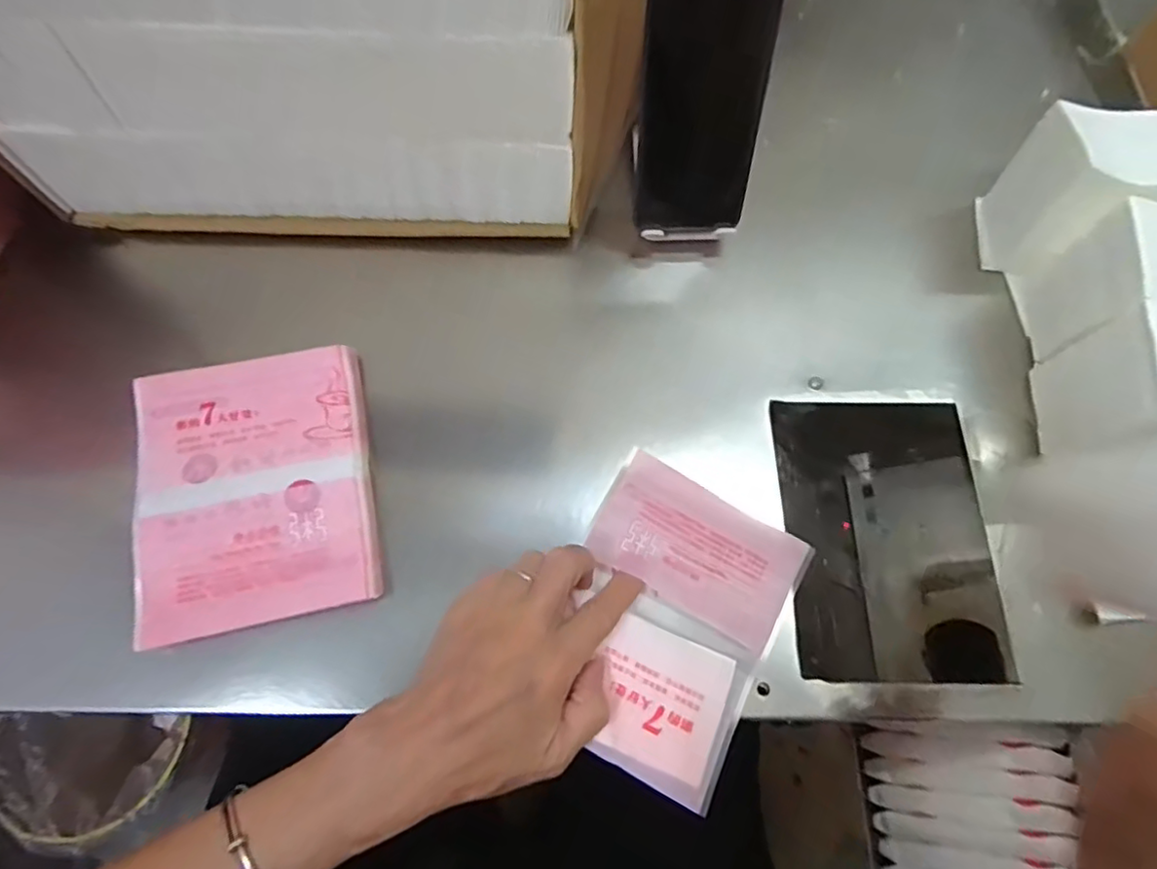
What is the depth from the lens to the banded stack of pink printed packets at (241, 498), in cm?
36.7
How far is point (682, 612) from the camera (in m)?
0.342
